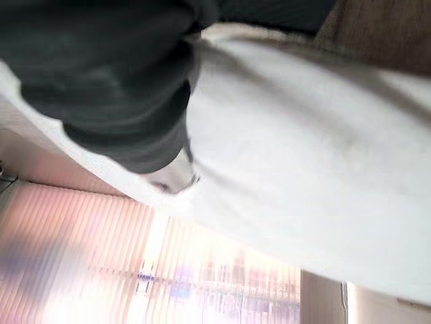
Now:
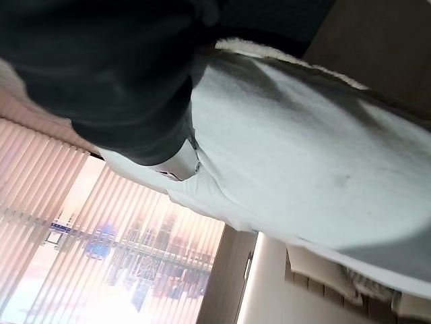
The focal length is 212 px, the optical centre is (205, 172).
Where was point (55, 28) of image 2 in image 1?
on the gripper
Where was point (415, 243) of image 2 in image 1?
out of view
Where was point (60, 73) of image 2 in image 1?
on the gripper
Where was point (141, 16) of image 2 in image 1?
on the gripper
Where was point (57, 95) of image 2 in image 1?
on the gripper
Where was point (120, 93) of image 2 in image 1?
on the gripper
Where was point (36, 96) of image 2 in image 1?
on the gripper
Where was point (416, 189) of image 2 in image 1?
out of view
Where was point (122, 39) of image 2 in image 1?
on the gripper
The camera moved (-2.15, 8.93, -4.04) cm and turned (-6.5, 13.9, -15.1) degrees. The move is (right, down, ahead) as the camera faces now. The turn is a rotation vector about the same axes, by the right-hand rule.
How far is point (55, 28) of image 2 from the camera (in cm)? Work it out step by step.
In image 1: it moves with the camera, so can't triangulate
Depth by eye ≈ 4.7 cm
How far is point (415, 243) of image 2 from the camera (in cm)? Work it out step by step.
In image 1: out of view, so can't triangulate
Depth by eye ≈ 12.8 cm
